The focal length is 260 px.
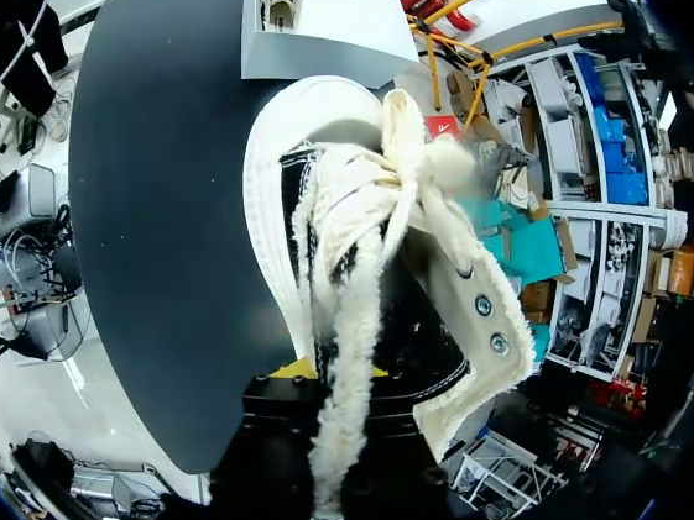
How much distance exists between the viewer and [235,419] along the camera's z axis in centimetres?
42.9

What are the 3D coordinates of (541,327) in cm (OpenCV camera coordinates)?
(146.4, 50.6, 150.1)

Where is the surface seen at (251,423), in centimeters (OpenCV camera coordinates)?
(-3.1, 5.5, 7.0)

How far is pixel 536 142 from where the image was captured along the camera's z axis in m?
1.632

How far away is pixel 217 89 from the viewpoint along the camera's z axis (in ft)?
1.110

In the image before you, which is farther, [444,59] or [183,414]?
[444,59]

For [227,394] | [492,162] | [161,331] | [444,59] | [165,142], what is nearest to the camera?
[165,142]

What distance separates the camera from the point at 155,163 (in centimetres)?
31.4

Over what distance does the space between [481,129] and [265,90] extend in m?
1.868

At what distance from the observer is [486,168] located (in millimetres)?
1410

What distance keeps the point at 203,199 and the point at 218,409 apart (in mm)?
401

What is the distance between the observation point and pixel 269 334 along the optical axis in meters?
0.445

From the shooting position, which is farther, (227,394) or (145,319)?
(227,394)

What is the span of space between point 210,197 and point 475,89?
2213mm

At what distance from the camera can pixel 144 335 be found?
334 millimetres

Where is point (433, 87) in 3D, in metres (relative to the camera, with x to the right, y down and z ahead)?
(0.617, -1.186, 1.434)

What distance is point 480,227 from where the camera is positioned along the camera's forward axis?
128.5 centimetres

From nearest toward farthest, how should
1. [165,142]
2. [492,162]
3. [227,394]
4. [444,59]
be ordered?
[165,142], [227,394], [492,162], [444,59]

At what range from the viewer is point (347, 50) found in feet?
1.030

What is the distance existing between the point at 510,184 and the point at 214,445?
1.850m

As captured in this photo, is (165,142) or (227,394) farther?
(227,394)

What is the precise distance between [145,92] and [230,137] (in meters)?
0.198

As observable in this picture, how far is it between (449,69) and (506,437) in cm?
413.7
